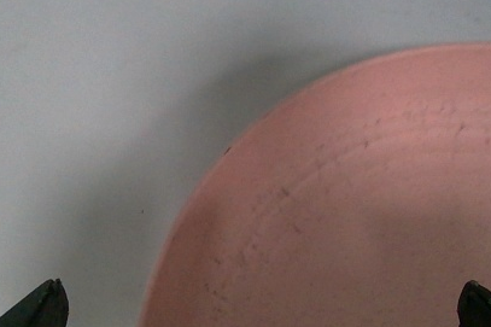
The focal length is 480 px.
Question: In 3D, how far are the fingertips from the pink plate at (x=390, y=274)? Report lengths in inches.
Answer: 3.4

